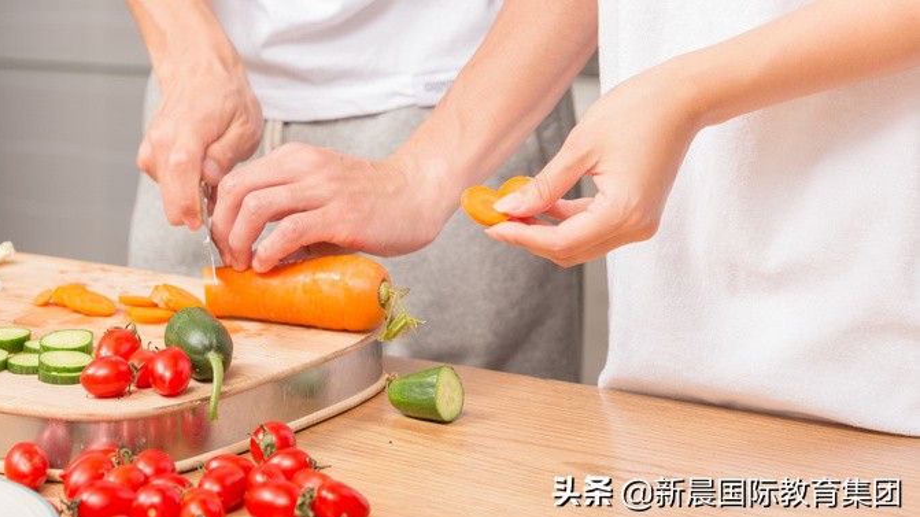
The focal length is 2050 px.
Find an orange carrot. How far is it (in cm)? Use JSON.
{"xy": [311, 294], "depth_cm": 137.8}
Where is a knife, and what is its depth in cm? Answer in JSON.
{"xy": [207, 229], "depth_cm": 145.4}
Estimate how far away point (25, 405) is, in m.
1.197
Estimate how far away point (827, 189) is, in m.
1.265
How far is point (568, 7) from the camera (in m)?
1.404
